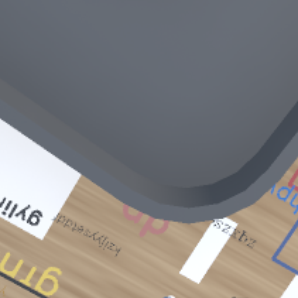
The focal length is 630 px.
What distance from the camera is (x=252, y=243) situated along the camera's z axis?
0.286 meters

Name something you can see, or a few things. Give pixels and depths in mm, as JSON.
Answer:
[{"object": "tray", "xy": [102, 2], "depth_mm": 258}]

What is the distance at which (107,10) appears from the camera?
259 mm

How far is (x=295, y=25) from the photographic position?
10.22 inches

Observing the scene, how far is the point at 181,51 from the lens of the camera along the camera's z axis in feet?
0.862
